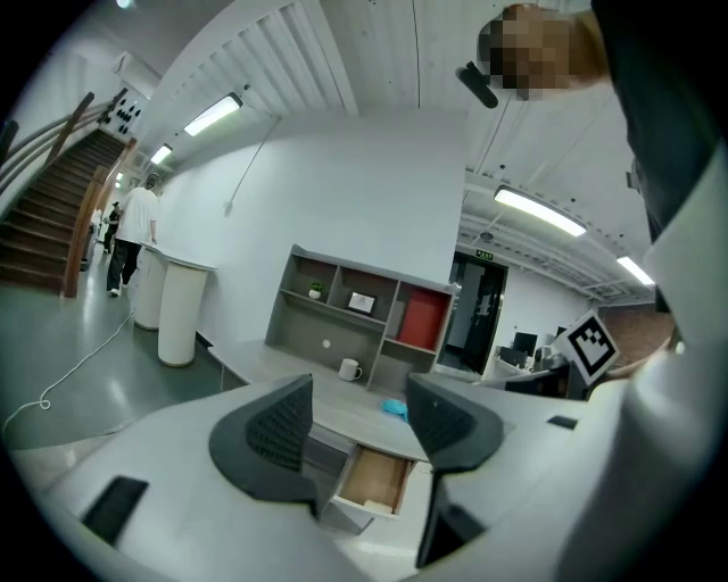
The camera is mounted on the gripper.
The white mug @ (349,370) lies at roughly 0.82 m from the camera.
Point (269,194) lies at roughly 1.25 m from the camera.
Point (469,359) lies at roughly 3.42 m from the camera.
Point (482,317) lies at roughly 3.41 m from the camera.
Point (259,185) lies at roughly 1.30 m from the camera.
Point (350,155) lies at roughly 1.11 m from the camera.
Point (328,140) lies at roughly 1.20 m from the camera.
The depth of point (300,323) is 1.00 m.
